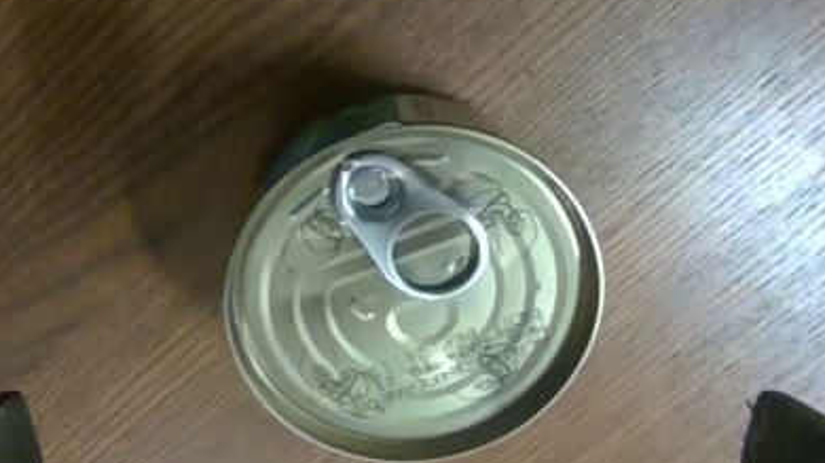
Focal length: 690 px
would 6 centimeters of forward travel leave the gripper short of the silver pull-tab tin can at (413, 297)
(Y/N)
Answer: N.
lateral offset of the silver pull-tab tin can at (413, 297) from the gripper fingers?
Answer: 0.3 centimeters to the right.
